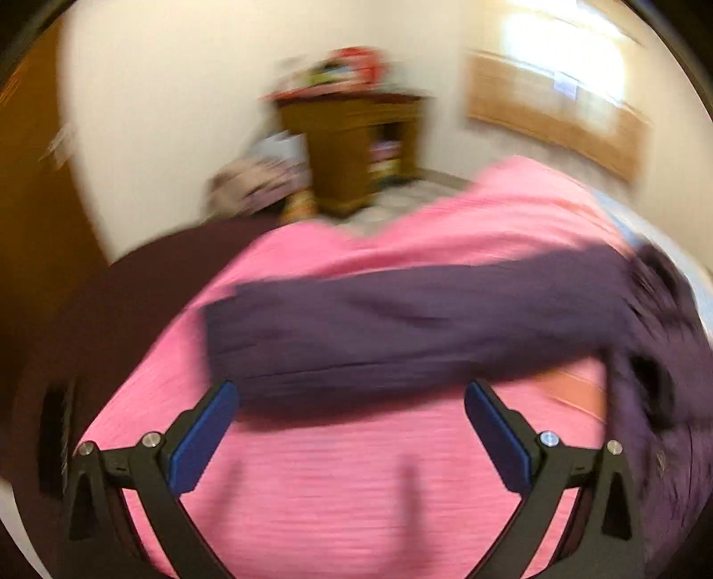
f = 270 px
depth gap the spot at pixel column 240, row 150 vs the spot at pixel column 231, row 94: 0.26m
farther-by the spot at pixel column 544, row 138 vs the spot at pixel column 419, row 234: 0.95m
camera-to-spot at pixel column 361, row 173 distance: 1.48m
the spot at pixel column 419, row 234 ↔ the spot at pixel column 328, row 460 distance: 0.27m
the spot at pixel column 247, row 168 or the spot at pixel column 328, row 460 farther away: The spot at pixel column 247, row 168
